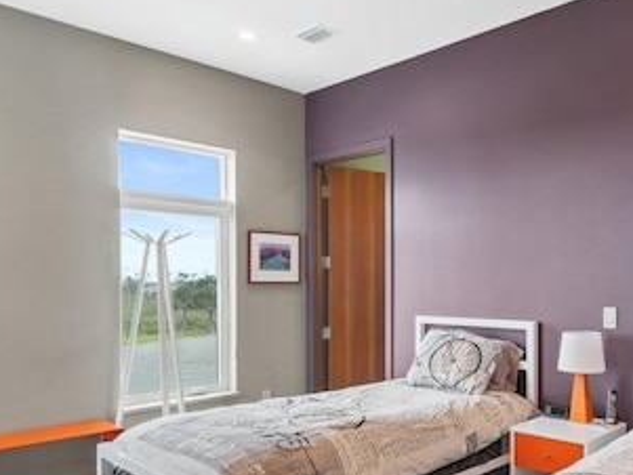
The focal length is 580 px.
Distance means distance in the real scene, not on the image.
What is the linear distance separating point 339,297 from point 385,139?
1551 mm

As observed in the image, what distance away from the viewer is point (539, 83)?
3.51m

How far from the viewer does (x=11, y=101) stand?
4163 mm

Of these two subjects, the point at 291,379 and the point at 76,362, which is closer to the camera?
the point at 76,362

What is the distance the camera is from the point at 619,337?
2.97m

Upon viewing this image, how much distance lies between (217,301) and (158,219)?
782 millimetres

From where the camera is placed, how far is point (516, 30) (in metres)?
3.67

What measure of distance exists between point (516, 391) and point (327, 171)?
2741 millimetres

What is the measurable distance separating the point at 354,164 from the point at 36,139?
8.23 feet

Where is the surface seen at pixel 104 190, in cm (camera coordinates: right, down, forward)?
(-137, -30, 444)

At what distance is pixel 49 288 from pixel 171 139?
135 cm

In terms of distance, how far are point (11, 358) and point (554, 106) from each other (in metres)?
3.70

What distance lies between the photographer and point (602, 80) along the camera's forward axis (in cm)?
317

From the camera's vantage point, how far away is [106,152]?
4462mm

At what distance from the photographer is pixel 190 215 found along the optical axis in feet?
16.0

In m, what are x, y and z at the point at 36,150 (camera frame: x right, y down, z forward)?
(-1.68, -0.53, 4.23)

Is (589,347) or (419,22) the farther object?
(419,22)

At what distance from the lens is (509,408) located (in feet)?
10.2

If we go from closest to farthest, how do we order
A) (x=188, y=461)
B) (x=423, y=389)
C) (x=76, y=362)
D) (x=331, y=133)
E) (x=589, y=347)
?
(x=188, y=461) → (x=589, y=347) → (x=423, y=389) → (x=76, y=362) → (x=331, y=133)

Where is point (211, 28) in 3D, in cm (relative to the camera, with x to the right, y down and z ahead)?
(-62, -136, 418)

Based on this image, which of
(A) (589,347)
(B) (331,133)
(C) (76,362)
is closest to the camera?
(A) (589,347)

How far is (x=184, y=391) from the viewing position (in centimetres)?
464

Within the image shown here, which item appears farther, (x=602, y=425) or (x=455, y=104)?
(x=455, y=104)
